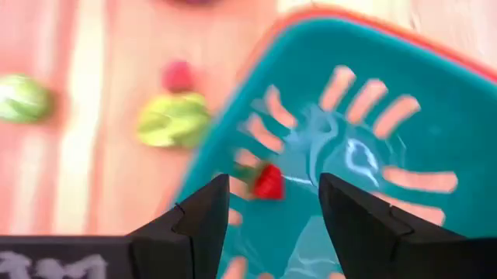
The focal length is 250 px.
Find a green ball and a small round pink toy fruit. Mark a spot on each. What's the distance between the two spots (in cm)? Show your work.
Green ball: pixel (25, 97), depth ≈ 24.1 cm
Small round pink toy fruit: pixel (178, 82), depth ≈ 24.1 cm
Gap in the image plane ≈ 15.0 cm
Depth gap = 24.1 - 24.1 = 0.0 cm
Distance = sqrt(gap in the image plane^2 + depth gap^2) = sqrt(15.0^2 + 0.0^2) = 15.0 cm
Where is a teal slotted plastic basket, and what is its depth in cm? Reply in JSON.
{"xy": [429, 148], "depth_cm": 20.8}
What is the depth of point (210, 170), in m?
0.168
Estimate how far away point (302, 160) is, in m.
0.237
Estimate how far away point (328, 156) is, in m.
0.235
